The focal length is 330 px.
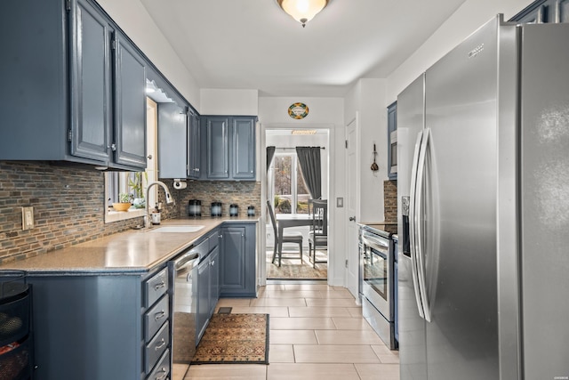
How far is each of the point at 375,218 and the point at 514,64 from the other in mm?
2790

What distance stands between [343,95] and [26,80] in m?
3.66

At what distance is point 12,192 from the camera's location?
1.54 meters

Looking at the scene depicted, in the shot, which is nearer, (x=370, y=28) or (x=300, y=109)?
(x=370, y=28)

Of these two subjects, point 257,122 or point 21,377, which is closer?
point 21,377

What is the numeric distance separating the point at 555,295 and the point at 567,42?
80 centimetres

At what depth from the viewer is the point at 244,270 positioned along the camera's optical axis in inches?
154

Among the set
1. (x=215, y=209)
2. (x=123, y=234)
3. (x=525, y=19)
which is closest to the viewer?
(x=525, y=19)

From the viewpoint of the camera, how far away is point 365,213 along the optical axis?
12.2ft

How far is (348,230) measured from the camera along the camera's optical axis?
429 cm

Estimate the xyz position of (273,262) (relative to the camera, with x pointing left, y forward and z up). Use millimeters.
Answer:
(189, 5652, -1238)

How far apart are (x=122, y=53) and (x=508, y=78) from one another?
6.31ft

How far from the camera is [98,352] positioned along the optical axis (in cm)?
144

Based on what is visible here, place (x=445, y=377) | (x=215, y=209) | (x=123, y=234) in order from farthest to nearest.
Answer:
(x=215, y=209) → (x=123, y=234) → (x=445, y=377)

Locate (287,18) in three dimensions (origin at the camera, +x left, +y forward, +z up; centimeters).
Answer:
(-2, 244, 126)

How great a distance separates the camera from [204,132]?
13.6 ft

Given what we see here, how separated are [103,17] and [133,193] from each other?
5.64 ft

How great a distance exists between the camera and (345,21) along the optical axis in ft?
8.15

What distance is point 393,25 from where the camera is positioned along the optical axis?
100 inches

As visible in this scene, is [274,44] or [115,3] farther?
[274,44]

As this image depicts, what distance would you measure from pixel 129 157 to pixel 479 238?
74.0 inches

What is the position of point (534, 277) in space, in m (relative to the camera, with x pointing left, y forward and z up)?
(-0.79, 1.05, -0.27)

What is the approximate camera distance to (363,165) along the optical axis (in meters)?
3.73
